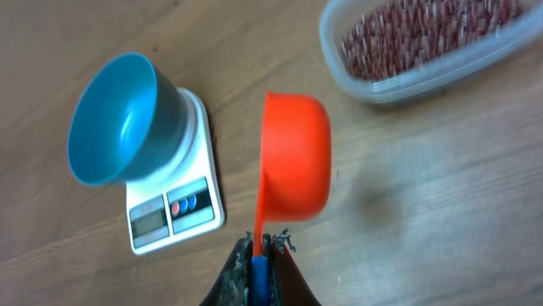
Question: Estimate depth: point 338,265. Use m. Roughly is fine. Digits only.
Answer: 0.27

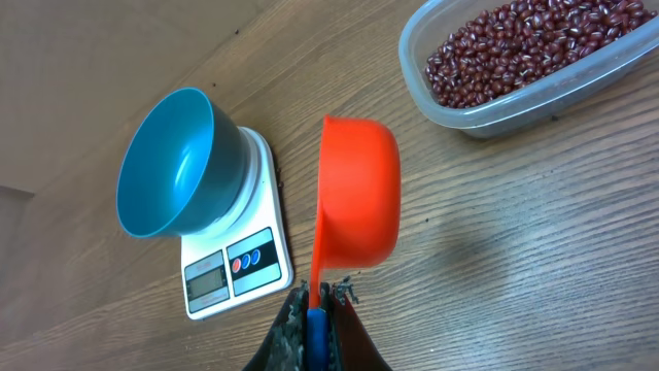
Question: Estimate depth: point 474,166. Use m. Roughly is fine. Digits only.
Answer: 0.27

